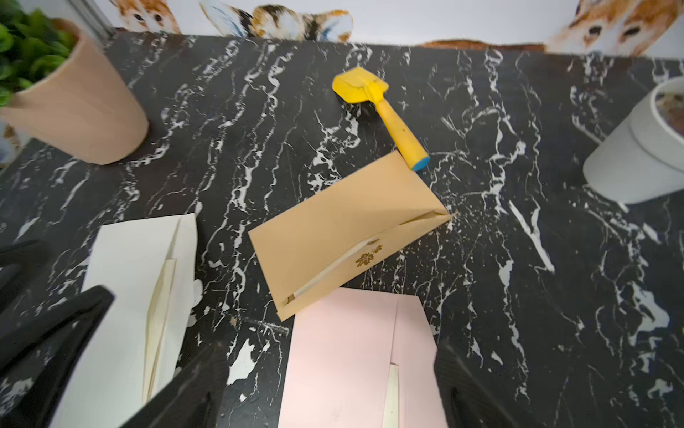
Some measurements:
When handing tools across in bottom-to-top image order, which of the envelope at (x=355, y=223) or the yellow toy shovel passes over first?
the envelope
With pixel rows counted downward from the top edge, which has the smaller row number, the envelope or the yellow toy shovel?
the yellow toy shovel
